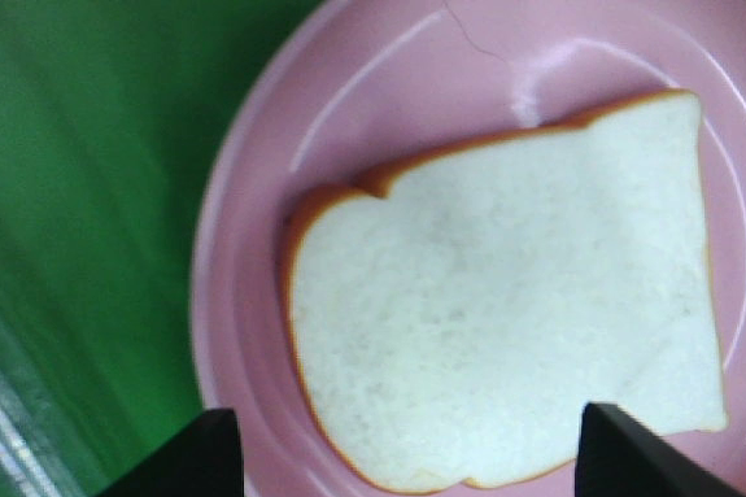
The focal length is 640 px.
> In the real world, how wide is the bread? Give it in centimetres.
12.4 cm
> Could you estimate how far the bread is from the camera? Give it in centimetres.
17.6 cm
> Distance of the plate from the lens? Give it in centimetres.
17.3 cm
